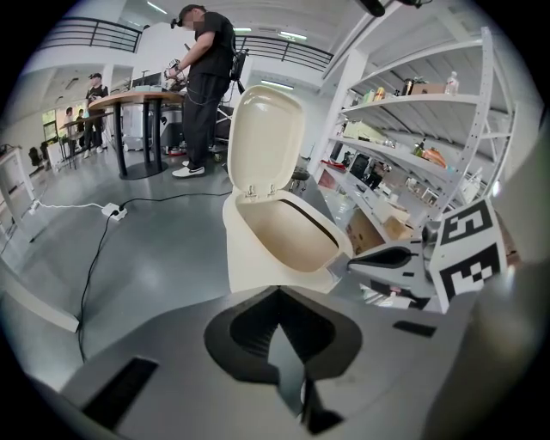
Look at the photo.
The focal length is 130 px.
the surface at (316,169) distance from viewpoint (centimetres): 220
camera-to-surface at (245,118) distance (centimetres): 21
Euclidean distance the surface at (245,118) to the surface at (316,169) (centimetres): 225
the surface at (255,184) distance to camera (centimetres): 31
real distance the surface at (255,184) to the surface at (221,159) (centimetres): 172
3D dist the surface at (212,113) to the surface at (367,211) (centimetres): 148
closer to camera (the surface at (221,159) vs the surface at (367,211)): surface at (367,211)
